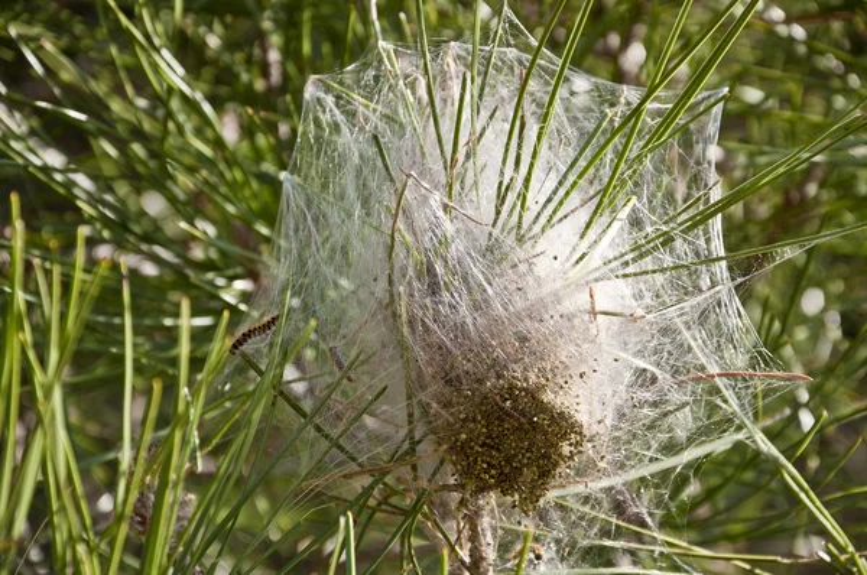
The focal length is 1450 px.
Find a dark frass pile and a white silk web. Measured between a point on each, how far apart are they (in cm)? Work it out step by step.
Dark frass pile: at (507, 422), depth: about 43.5 cm
White silk web: at (509, 298), depth: about 45.2 cm
Gap in the image plane: about 3.7 cm
Depth gap = 45.2 - 43.5 = 1.7 cm
Total distance = sqrt(gap in the image plane^2 + depth gap^2) = sqrt(3.7^2 + 1.7^2) = 4.1 cm
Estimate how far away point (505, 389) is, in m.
0.438
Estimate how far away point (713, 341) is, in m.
0.498
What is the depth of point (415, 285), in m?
0.450
